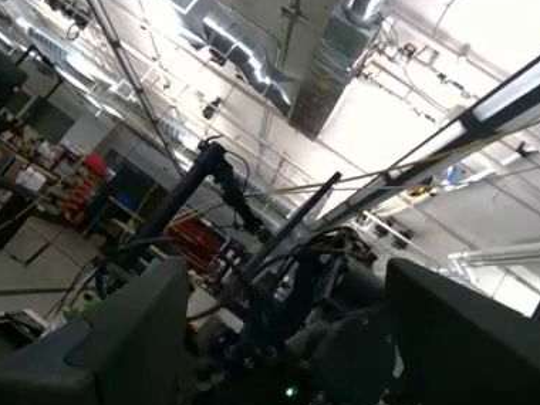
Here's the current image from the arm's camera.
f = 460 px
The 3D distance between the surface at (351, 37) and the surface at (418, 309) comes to 2.47 meters.
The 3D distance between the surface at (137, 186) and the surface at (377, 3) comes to 2.93 meters.
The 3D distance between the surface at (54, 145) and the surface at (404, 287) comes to 4.54 meters.
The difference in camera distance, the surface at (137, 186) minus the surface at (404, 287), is 4.25 meters.
